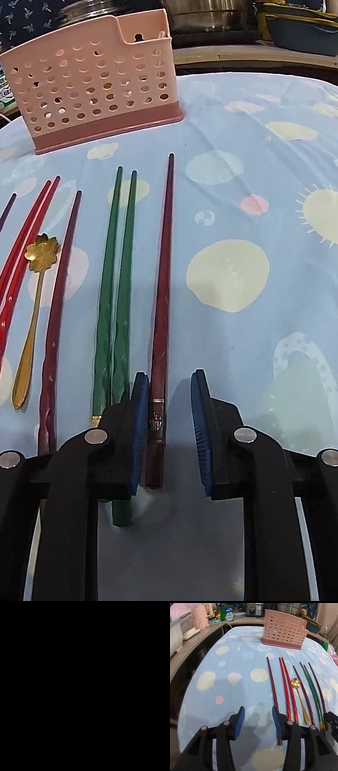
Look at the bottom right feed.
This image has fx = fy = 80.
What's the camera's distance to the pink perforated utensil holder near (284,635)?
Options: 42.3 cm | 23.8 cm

23.8 cm

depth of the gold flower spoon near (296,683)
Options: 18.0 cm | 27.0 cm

18.0 cm

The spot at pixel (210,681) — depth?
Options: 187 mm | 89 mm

187 mm

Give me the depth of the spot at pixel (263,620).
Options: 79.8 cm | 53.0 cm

53.0 cm

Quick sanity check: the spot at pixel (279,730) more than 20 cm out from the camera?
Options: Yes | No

No

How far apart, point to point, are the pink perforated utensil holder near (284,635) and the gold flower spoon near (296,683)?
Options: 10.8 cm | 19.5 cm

19.5 cm

